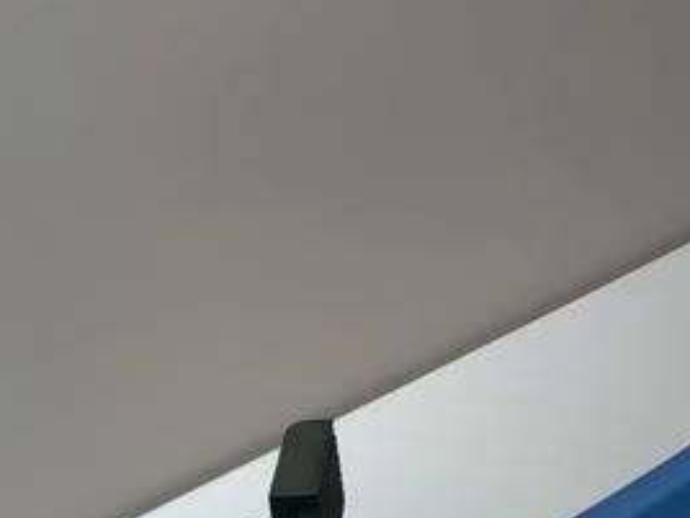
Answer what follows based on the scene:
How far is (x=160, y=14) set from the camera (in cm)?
51.7

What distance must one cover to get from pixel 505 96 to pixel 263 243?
16.0 centimetres

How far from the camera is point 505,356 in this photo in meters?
0.60

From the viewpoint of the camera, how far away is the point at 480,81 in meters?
0.57

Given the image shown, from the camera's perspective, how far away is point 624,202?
2.042 feet

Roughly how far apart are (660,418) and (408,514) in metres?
0.13

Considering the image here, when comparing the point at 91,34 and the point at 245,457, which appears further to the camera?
the point at 245,457

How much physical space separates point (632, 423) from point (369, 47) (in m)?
0.24

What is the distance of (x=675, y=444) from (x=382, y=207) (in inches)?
8.10

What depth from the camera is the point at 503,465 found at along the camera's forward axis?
515mm

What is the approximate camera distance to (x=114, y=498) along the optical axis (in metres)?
0.60

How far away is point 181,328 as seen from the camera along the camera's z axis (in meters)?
0.57

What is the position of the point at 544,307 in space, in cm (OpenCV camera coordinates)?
(12.4, 3.0, 63.1)

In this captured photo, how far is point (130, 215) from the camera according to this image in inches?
21.52

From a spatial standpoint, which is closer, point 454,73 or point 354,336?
point 454,73

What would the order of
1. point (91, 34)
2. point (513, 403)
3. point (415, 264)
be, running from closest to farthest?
point (91, 34), point (513, 403), point (415, 264)

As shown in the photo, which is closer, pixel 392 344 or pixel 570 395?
pixel 570 395

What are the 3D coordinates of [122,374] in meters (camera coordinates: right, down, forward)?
(-0.116, 0.059, 0.574)

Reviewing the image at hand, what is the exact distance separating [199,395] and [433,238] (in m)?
0.15

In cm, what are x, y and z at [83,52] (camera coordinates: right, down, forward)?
(-12.8, -10.3, 51.4)

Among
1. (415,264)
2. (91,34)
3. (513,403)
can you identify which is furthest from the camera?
(415,264)

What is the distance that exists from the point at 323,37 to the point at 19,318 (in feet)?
0.69

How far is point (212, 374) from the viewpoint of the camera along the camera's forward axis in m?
0.59
